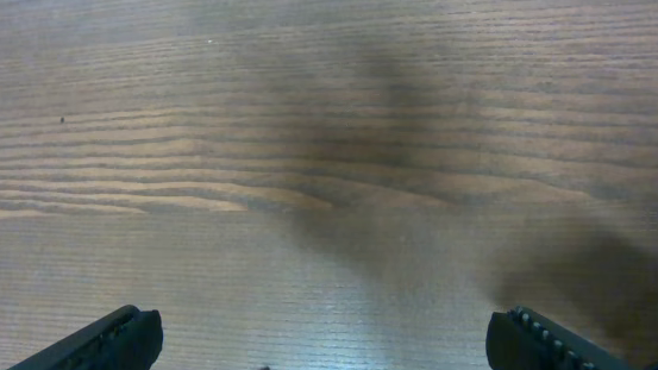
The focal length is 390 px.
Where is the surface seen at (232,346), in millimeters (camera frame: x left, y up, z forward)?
(62, -104, 244)

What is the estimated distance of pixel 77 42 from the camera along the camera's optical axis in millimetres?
321

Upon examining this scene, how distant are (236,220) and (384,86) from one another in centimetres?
13.9

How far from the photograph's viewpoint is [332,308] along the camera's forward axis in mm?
241

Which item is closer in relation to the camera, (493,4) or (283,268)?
(283,268)

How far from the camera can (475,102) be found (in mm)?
262

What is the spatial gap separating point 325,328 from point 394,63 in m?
0.186

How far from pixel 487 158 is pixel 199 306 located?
0.696 feet

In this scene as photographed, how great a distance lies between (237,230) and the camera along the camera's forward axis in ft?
0.860

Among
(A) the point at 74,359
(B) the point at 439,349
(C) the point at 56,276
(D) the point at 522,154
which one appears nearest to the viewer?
(A) the point at 74,359

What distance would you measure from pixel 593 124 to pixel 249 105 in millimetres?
231

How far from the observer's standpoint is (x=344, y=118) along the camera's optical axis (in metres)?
0.272

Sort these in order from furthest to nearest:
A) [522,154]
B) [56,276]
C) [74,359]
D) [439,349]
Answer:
[56,276]
[522,154]
[439,349]
[74,359]

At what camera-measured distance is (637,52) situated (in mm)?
255

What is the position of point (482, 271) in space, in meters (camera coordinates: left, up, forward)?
(-0.094, -0.053, 0.235)

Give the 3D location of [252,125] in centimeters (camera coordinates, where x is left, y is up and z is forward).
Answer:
(5.5, 4.3, 28.0)

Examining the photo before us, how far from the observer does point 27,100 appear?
31.3 centimetres

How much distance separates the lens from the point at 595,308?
0.726 feet

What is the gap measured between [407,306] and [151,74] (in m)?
0.256

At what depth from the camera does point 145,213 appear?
27.4 cm

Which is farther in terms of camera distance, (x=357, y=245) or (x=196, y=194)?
(x=196, y=194)

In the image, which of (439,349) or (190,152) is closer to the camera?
(439,349)

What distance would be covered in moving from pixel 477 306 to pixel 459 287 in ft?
0.048
